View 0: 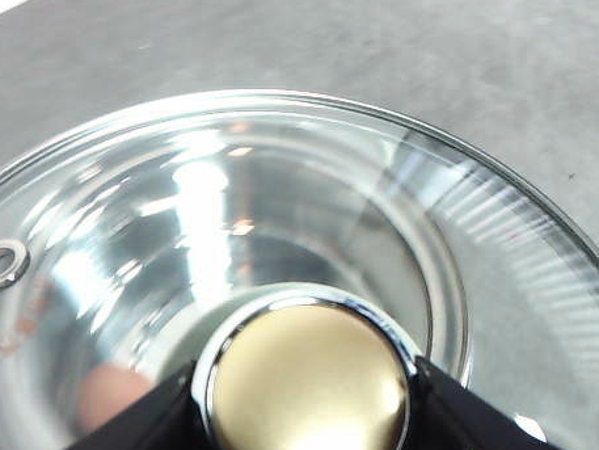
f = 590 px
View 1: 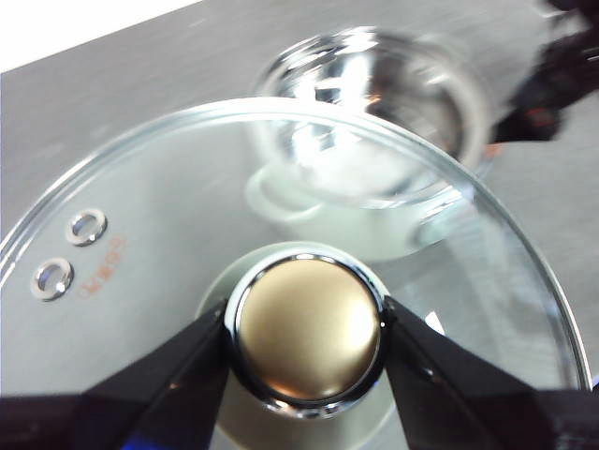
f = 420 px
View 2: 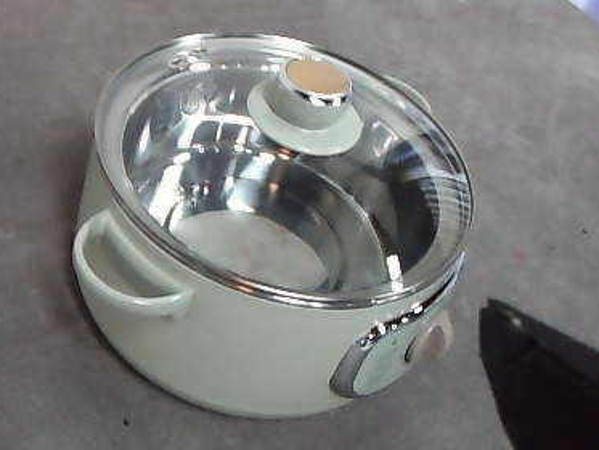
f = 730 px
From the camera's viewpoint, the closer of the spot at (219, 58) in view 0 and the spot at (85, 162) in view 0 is the spot at (85, 162) in view 0.
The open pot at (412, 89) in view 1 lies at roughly 50.5 cm from the camera.
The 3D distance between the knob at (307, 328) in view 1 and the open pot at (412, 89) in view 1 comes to 45.8 cm.
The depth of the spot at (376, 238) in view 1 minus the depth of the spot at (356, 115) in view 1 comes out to 22.9 cm.
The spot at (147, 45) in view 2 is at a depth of 71.7 cm.
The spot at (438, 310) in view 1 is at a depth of 45.3 cm.
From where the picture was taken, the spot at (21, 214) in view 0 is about 21.7 cm away.
